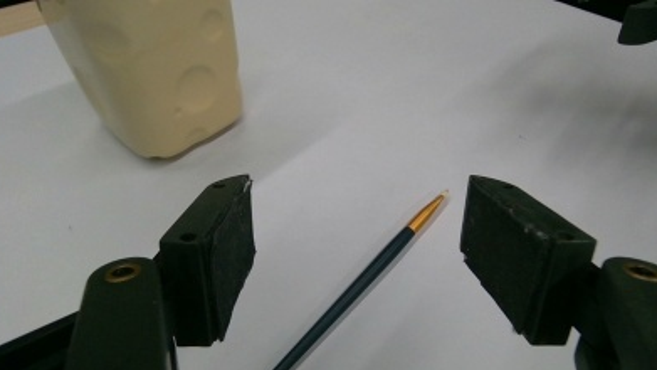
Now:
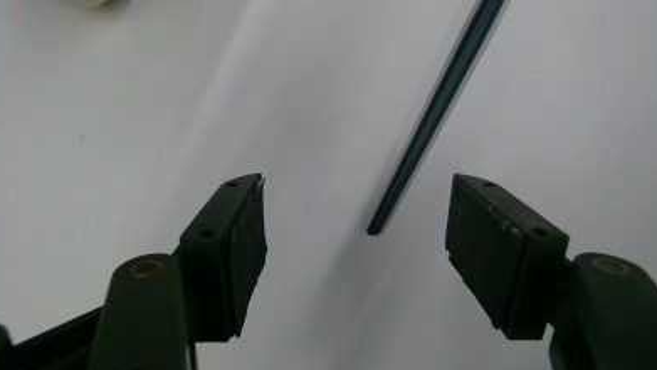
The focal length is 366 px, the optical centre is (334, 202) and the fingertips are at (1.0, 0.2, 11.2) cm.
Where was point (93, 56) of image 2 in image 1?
[121, 183]
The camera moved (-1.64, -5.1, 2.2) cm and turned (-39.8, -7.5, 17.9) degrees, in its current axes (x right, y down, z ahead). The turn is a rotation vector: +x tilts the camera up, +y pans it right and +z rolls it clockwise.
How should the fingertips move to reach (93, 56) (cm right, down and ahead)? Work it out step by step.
Match in image 1: (121, 183)
Lens distortion: small
With the camera's turn undone = (121, 183) rotated by (39.8, 7.5, -17.9) degrees = (99, -30)
Disparity in y = -30 - 56 = -86 px
Pixels from centre = -30 - 202 = -232 px
Depth = (focal length * move down - pixels from centre * move ahead) / disparity = (366 * (-5.1) - (-232) * 2.2) / (-86) = (-1866.6 - (-510.4)) / (-86) = -1356.2 / (-86) = 15.8 cm
Right of the camera = (x - centre x) * depth / focal length = (93 - 334) * 15.8 / 366 = -10.4 cm
Down from the camera = (y - centre y) * depth / focal length = (56 - 202) * 15.8 / 366 = -6.3 cm
From the fingertips = (right, down, depth) - fingertips = (-10.4, -6.3, 15.8) - (1.0, 0.2, 11.2) = (-11.4, -6.5, 4.6) cm
Between the fingers? no
